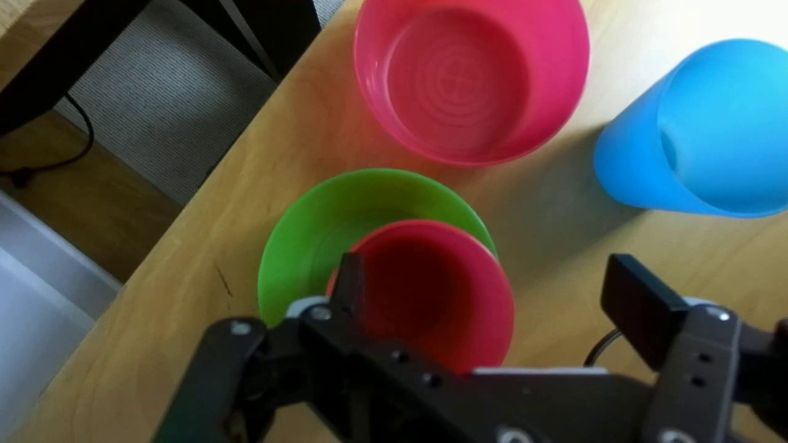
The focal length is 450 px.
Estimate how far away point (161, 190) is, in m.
1.04
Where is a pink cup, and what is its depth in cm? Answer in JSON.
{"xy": [473, 314], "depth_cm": 21.7}
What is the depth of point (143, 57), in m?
1.04
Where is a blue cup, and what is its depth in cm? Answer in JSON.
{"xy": [726, 135], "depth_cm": 23.8}
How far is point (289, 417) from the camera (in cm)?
26.2
